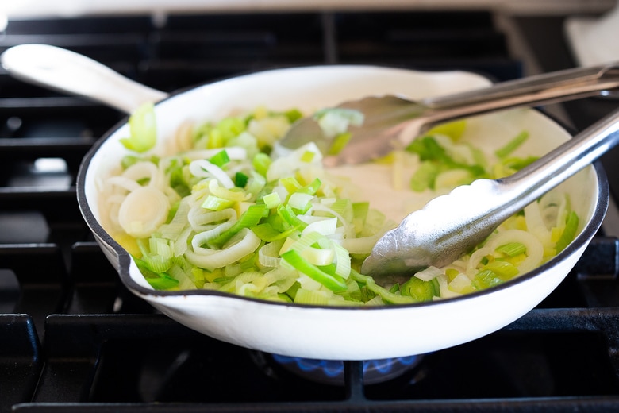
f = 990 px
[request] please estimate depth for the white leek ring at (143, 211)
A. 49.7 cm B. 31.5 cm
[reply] A.
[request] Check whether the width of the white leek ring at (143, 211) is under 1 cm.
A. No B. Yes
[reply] A.
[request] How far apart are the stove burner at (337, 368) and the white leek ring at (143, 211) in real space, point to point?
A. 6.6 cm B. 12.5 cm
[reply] B.
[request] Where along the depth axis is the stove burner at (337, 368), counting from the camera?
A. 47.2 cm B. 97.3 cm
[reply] A.
